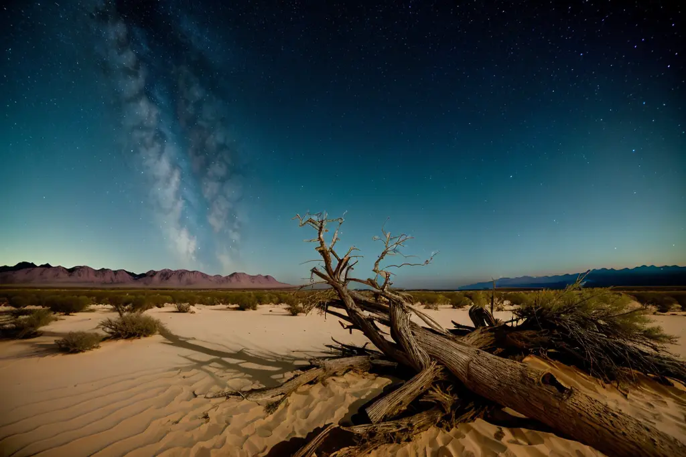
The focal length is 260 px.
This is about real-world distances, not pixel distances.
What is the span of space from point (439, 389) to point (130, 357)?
286 inches

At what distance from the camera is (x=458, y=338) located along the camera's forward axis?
4277mm

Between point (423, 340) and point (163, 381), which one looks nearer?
point (423, 340)

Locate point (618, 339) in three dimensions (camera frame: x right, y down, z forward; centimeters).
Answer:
(489, 197, 459)

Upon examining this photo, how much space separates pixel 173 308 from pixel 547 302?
20.9 metres

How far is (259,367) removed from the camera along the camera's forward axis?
19.8 feet

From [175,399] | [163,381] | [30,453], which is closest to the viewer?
[30,453]

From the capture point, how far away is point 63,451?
2896 mm

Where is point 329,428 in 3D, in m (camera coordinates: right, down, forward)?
(-0.14, 2.09, 2.69)

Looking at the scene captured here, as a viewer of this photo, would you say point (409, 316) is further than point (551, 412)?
Yes

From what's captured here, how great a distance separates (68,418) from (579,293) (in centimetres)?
886

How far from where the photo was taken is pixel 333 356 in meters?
6.53

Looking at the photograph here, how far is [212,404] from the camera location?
4129 millimetres

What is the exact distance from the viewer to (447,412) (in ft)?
11.0

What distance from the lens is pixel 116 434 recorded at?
10.8 feet

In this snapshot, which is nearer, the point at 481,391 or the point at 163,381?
the point at 481,391

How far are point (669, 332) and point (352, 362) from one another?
458 inches

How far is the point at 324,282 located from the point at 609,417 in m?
3.89

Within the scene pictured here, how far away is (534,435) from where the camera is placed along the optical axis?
3.15m

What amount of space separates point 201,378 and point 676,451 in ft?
22.2

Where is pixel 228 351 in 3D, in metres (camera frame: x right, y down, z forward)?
(-3.23, 3.49, 7.31)

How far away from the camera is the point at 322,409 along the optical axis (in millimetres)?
3977

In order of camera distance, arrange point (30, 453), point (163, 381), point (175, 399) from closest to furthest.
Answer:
point (30, 453) → point (175, 399) → point (163, 381)
